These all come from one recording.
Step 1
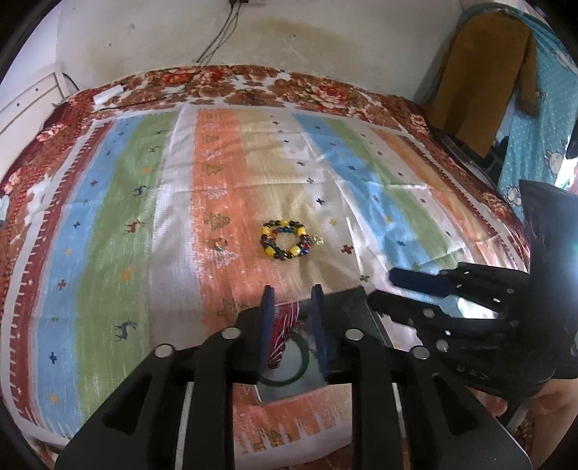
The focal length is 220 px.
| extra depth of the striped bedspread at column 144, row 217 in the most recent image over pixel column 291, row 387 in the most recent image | 92 mm |
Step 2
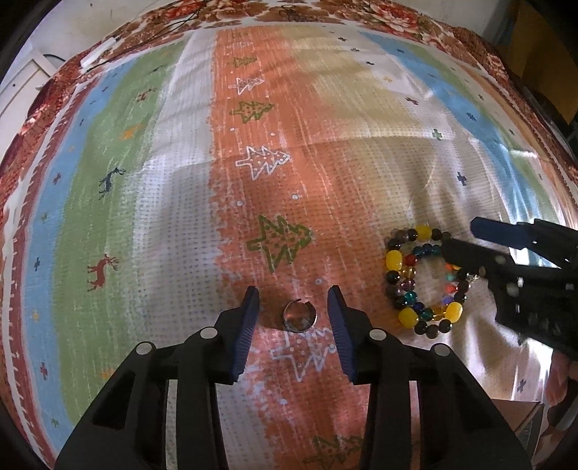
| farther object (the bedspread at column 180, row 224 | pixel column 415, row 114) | Pixel column 415, row 114 |
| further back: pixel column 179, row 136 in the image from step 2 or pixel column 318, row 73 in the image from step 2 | Pixel column 318, row 73 in the image from step 2 |
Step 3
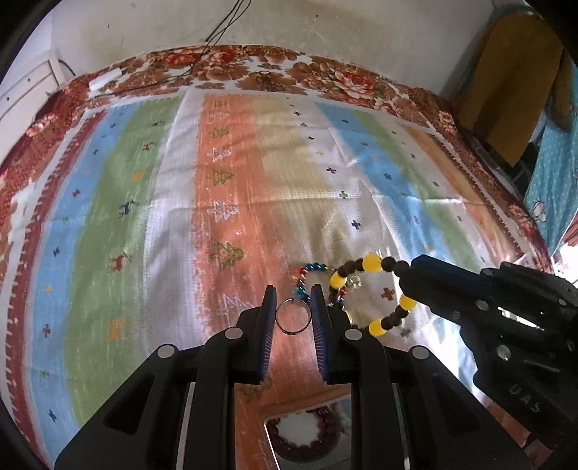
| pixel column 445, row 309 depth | 83 mm |
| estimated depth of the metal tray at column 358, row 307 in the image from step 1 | 227 mm |
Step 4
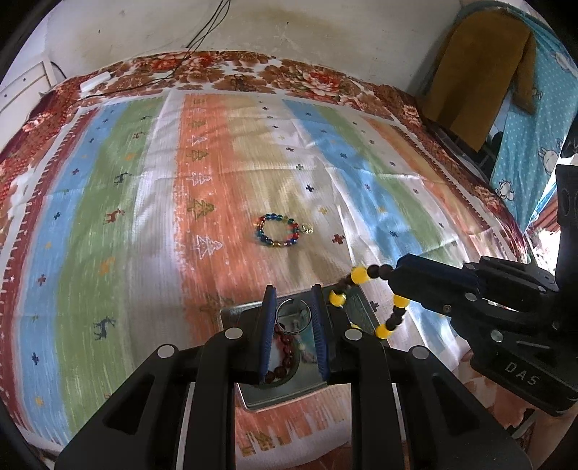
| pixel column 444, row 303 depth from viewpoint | 90 mm |
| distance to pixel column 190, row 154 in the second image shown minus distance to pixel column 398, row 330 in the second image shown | 41 mm |
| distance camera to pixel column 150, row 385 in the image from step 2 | 49 mm |
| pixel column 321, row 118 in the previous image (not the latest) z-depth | 511 mm |
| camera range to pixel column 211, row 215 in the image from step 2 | 144 mm |
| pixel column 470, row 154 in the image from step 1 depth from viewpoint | 875 mm |
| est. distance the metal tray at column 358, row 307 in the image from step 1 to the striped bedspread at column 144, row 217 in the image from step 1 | 333 mm |
